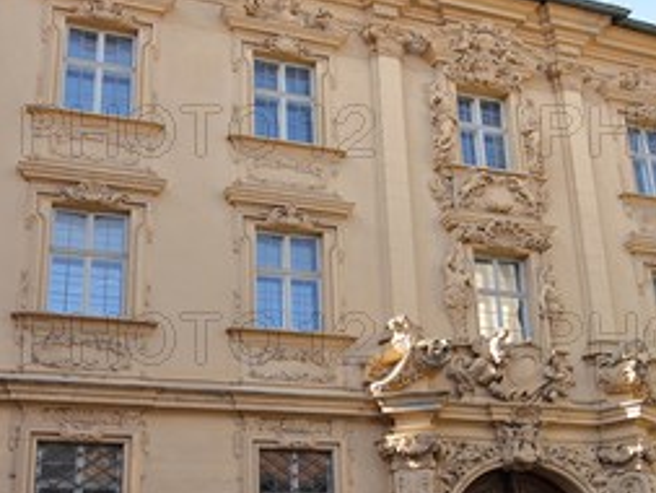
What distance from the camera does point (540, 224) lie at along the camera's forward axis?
58.6ft

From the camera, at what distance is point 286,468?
14.5 metres

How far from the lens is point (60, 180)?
569 inches

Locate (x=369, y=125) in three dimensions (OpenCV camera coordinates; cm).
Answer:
(73, -217, 1720)

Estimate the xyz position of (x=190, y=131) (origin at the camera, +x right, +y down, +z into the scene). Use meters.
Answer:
(-2.29, -1.92, 15.77)

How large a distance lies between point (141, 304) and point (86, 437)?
82.9 inches

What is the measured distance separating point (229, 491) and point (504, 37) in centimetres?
1038

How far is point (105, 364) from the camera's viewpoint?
543 inches

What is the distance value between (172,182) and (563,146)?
26.0 feet

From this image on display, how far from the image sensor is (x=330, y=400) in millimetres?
14790

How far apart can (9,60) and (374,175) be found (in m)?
6.41

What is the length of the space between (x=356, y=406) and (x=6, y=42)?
7.95 metres

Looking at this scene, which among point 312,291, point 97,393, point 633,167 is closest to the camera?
point 97,393

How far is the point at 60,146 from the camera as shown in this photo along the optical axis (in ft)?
48.5

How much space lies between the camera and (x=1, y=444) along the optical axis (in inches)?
507

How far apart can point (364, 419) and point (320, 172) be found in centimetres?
423

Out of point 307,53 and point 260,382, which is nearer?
point 260,382

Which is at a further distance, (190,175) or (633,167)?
(633,167)

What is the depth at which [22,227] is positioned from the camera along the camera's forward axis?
553 inches

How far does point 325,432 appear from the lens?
14823 mm

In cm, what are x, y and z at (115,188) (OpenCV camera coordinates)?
(-332, -91, 1477)

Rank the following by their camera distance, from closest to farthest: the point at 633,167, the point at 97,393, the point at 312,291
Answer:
the point at 97,393
the point at 312,291
the point at 633,167

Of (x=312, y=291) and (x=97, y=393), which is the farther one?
(x=312, y=291)
